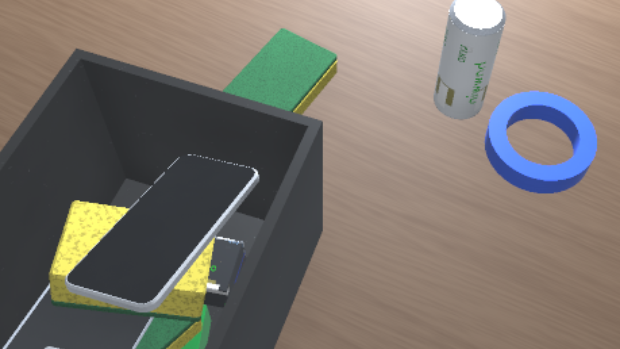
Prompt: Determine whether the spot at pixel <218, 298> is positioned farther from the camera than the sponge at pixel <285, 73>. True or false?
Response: False.

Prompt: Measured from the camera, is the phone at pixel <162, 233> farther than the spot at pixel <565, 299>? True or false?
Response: False.

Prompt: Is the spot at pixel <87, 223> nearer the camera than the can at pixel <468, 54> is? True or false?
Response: True.

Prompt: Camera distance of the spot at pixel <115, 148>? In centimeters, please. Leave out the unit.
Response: 73.4

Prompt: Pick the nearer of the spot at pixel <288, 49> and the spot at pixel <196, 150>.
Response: spot at pixel <196, 150>

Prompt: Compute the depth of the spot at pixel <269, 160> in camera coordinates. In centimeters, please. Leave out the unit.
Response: 65.8

